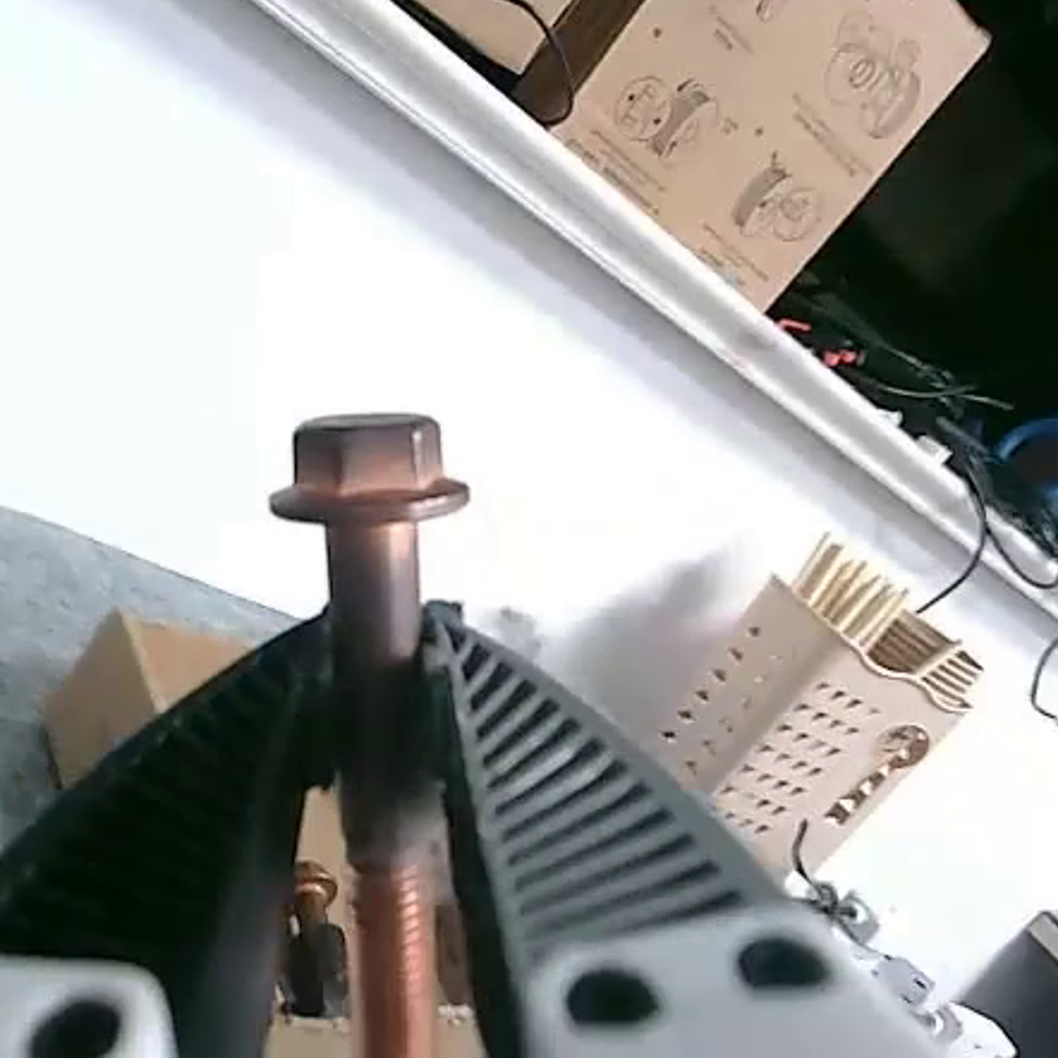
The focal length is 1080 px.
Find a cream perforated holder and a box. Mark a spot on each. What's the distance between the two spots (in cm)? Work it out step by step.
Cream perforated holder: at (827, 697), depth: about 58.0 cm
Box: at (762, 53), depth: about 55.8 cm
Offset across the image: about 33.9 cm
Depth offset = 58.0 - 55.8 = 2.2 cm
Total distance = sqrt(offset across the image^2 + depth offset^2) = sqrt(33.9^2 + 2.2^2) = 34.0 cm
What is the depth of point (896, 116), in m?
0.603
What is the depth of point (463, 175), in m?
0.482
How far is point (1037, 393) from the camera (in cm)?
99.9
